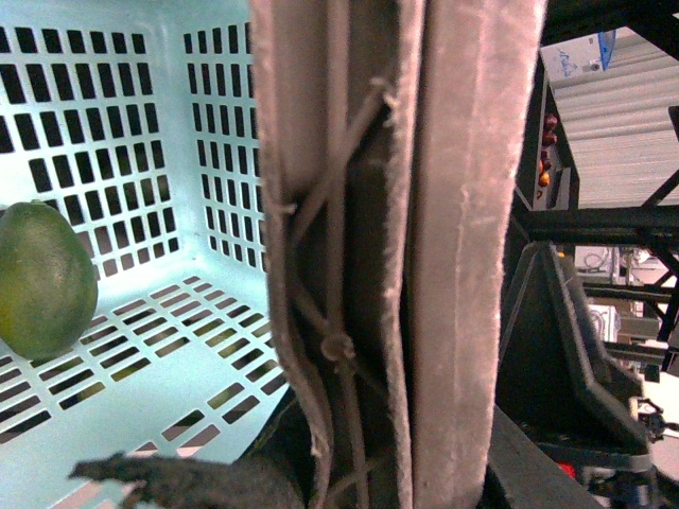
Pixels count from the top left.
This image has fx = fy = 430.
Question: Determine the additional camera distance of point (127, 139) over point (44, 346). Reply in plain English.
Answer: 1.8 inches behind.

Question: Determine the additional camera distance of point (50, 83) over point (431, 437). Reply in plain English.
Answer: 7.2 inches behind.

Question: Determine the additional camera distance of point (122, 408) over point (430, 399). Reply in plain English.
Answer: 6.8 inches behind.

Question: Point (299, 397): more than 1 inch from the lens or not?
Answer: yes

